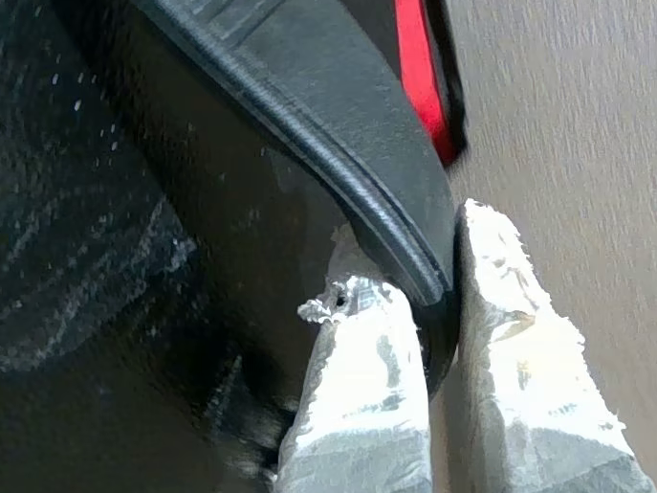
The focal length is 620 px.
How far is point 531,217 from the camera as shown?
0.964ft

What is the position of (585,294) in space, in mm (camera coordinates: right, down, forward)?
(131, 24, 303)

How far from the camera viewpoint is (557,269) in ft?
0.992

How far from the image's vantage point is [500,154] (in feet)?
0.929

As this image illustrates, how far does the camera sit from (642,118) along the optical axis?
24.4cm

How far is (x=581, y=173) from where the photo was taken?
0.269m

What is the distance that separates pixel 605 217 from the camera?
0.275 meters

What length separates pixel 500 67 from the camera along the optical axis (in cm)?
26.1

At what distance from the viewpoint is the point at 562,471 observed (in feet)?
0.231

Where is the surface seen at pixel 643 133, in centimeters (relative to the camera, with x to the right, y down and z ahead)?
(13.1, -4.7, 24.7)

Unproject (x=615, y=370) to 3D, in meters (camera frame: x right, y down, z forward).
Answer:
(0.155, 0.067, 0.320)

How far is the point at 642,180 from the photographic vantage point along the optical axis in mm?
258
